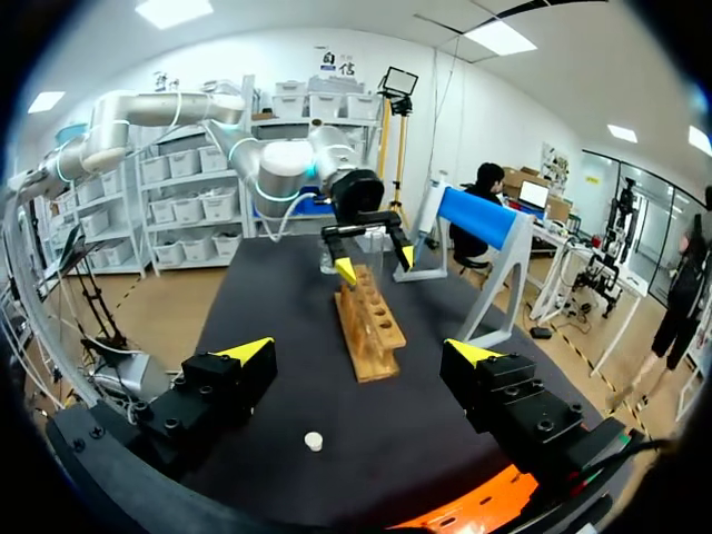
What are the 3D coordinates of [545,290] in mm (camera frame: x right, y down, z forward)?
(1483, 250, 1442)

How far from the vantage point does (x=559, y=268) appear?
1347 millimetres

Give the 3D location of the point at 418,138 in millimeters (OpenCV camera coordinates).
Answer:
(680, -1421, 2436)

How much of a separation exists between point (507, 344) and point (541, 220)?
184.7cm

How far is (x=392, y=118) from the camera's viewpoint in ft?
7.344

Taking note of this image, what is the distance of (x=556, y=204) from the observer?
7.844 ft

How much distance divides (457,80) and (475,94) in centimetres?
33.3

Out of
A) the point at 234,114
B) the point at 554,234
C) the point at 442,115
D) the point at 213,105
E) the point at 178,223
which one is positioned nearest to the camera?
the point at 213,105

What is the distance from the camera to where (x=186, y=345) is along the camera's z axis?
116.9 centimetres

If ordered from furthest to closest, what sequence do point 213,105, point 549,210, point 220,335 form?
point 549,210 → point 213,105 → point 220,335

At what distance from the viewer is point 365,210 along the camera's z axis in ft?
1.256

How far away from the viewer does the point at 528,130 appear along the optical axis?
2.694 metres

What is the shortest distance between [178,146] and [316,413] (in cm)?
275.0

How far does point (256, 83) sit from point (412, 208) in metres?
2.332

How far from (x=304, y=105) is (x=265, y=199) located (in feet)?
5.717

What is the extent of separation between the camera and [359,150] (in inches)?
72.92

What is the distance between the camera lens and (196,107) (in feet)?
1.402

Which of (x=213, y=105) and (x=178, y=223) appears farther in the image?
(x=178, y=223)

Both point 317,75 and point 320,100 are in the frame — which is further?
point 317,75

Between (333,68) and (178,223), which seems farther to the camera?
(333,68)

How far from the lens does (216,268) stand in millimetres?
2075

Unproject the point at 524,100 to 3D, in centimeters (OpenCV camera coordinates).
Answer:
(266.7, -259.1, 244.3)

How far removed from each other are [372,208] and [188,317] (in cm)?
175.4
